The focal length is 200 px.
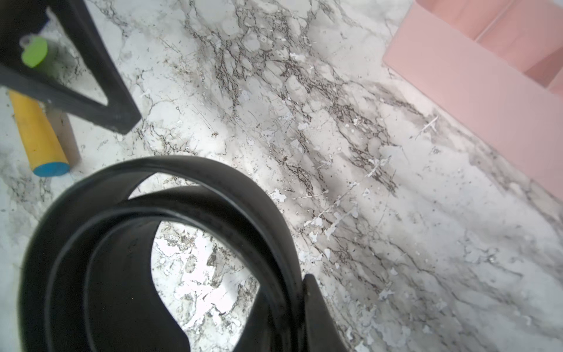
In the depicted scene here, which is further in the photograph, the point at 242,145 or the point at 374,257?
the point at 242,145

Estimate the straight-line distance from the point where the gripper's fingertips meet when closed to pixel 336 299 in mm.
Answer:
117

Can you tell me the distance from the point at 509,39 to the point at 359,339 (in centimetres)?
36.0

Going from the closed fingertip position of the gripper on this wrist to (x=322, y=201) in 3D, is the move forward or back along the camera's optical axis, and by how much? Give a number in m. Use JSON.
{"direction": "forward", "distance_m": 0.115}

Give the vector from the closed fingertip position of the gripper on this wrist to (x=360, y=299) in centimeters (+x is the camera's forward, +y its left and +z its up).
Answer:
(8.9, -7.2, -5.8)

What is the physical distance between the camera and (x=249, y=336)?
0.203 feet

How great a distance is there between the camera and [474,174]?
0.22 m

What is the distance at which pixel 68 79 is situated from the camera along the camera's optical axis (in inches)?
9.78

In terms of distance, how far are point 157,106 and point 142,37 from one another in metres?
0.11

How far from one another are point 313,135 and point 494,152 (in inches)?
8.37

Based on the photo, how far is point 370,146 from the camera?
0.754ft

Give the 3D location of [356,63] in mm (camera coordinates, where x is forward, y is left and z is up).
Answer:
(264, -99, 139)

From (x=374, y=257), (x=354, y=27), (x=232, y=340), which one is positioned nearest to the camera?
(x=232, y=340)

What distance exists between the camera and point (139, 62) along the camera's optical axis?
25.8cm

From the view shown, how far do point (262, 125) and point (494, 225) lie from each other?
0.27 metres

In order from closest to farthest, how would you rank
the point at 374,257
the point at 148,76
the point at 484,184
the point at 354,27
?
1. the point at 374,257
2. the point at 484,184
3. the point at 148,76
4. the point at 354,27

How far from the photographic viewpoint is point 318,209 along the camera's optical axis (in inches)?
8.16

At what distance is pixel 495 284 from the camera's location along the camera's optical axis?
0.19m

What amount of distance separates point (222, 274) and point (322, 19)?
336 mm

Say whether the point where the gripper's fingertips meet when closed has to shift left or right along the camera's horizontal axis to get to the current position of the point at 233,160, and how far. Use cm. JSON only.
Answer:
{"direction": "left", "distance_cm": 5.6}

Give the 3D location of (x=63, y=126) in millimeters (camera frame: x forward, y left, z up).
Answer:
(229, 257, 53)

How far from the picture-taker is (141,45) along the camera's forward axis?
0.27 metres

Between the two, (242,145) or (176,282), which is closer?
(176,282)

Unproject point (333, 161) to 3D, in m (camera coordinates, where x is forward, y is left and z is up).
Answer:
(0.223, -0.057, 0.014)

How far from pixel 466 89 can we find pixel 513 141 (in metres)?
0.07

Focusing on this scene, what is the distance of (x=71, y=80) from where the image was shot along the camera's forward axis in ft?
0.81

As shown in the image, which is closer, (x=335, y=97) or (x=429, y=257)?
(x=429, y=257)
